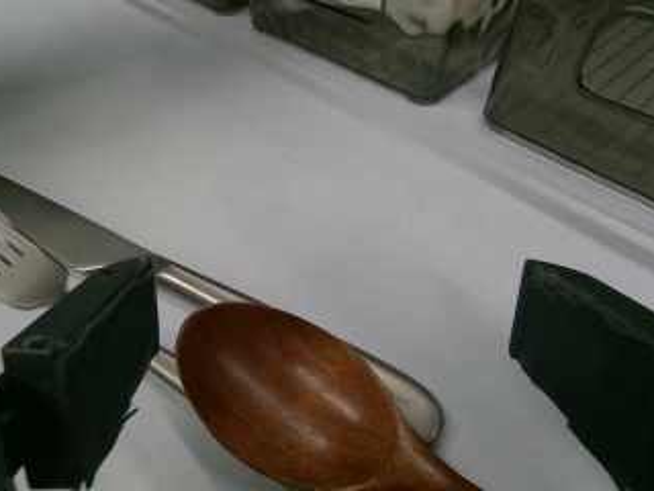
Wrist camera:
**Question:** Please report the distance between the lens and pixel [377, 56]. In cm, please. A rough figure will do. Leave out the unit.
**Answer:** 23

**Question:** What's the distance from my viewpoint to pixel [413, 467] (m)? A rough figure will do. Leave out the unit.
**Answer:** 0.11

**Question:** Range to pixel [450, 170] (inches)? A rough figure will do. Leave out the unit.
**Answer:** 8

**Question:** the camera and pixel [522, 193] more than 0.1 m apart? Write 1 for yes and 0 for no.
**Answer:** 1

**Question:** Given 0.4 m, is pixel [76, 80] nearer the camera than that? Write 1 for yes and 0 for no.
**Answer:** 1

